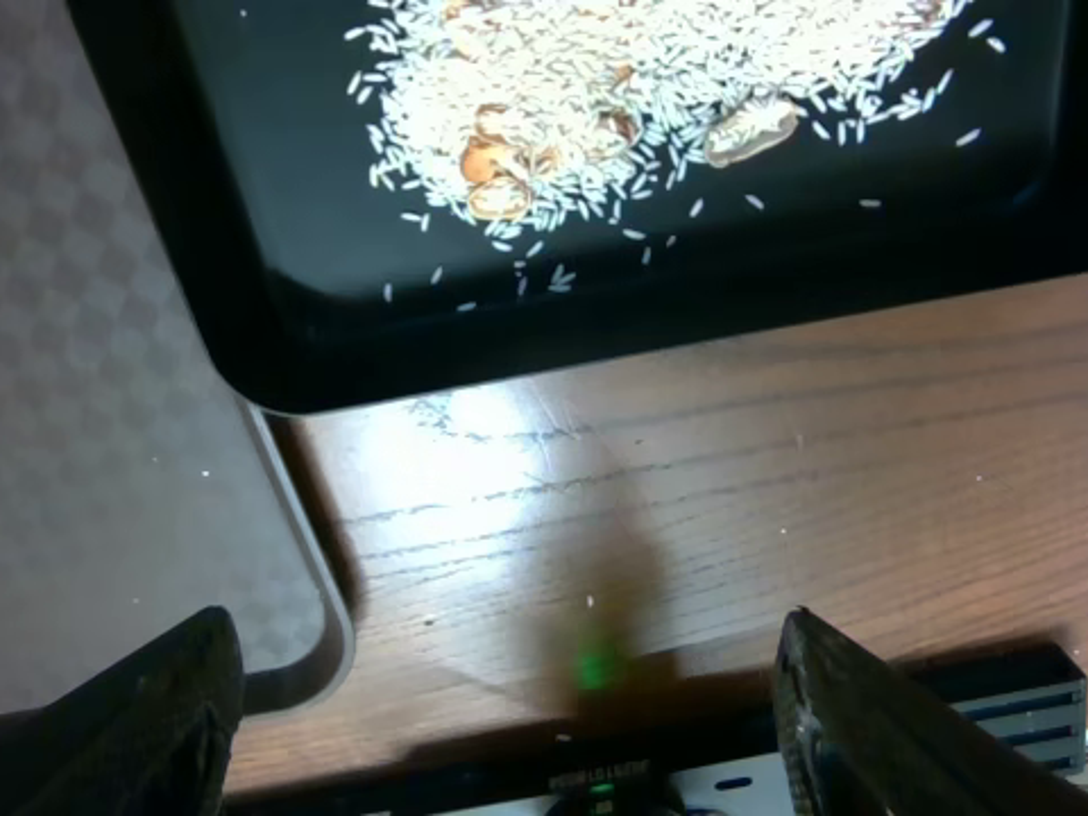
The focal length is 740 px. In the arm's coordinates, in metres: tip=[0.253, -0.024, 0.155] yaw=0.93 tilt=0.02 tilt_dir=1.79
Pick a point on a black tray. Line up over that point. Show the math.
Black tray: pixel (1021, 207)
Going straight down, the gripper lands at: (495, 310)
Offset right in the image ≈ 0.164 m
Offset up in the image ≈ 0.035 m
Image right, in the arm's axes = (cos(yaw), sin(yaw)) = (cos(0.93), sin(0.93)) = (0.598, 0.802)
Image up, in the arm's axes = (-sin(yaw), cos(yaw)) = (-0.802, 0.598)
Move = offset right · image right + offset up · image up = 0.164 · (0.598, 0.802) + 0.035 · (-0.802, 0.598) = (0.070, 0.152) m
Target = tip + move = (0.253, -0.024) + (0.070, 0.152) = (0.323, 0.128) m
Distance to move = √(0.070² + 0.152²) = 0.167 m
Lined up to begin with (within 0.02 m)? 0.167 ≥ 0.02, so no
